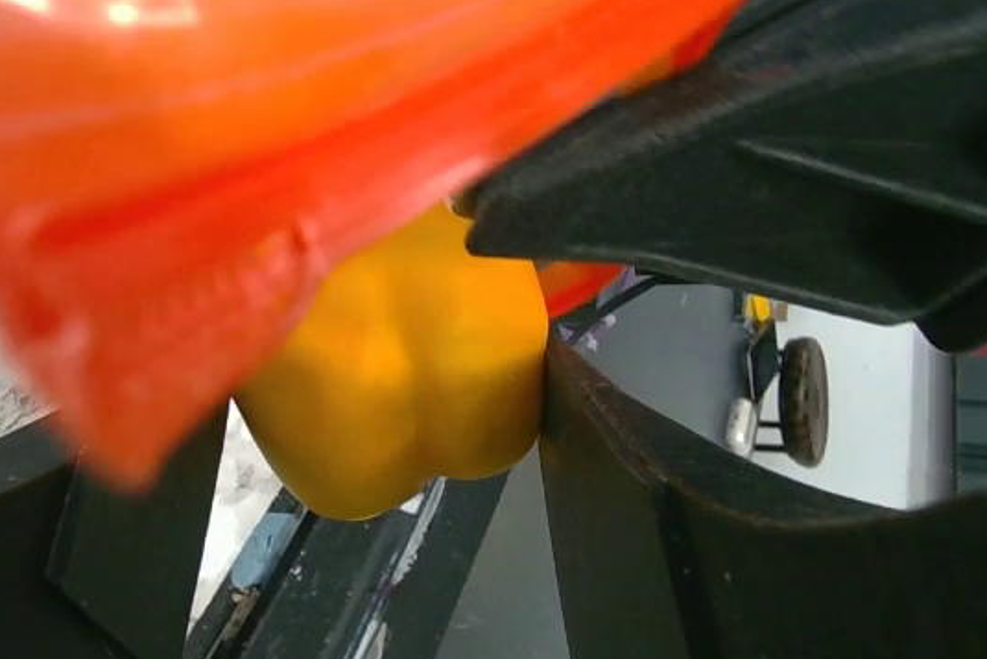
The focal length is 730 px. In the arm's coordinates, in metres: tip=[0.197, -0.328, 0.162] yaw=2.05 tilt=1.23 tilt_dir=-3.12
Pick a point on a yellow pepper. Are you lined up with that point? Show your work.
Yellow pepper: pixel (406, 381)
Spot straight below the gripper: (378, 356)
Gap right in the picture ~ -0.016 m (measured parallel to the ground, though from here the point appears right of the landing spot)
Gap up in the picture ~ -0.004 m
Picture right, in the arm's axes = (cos(yaw), sin(yaw)) = (cos(2.05), sin(2.05)) = (-0.461, 0.887)
Picture up, in the arm's axes = (-sin(yaw), cos(yaw)) = (-0.887, -0.461)
Move = gap right * picture right + gap up * picture up = -0.016 * (-0.461, 0.887) + (-0.004) * (-0.887, -0.461) = (0.011, -0.012) m
Goal = tip + move = (0.197, -0.328) + (0.011, -0.012) = (0.208, -0.340) m
Length of the move = sqrt(0.011**2 + (-0.012)**2) = 0.016 m
Lined up (within 0.02 m)? 0.016 < 0.02, so yes
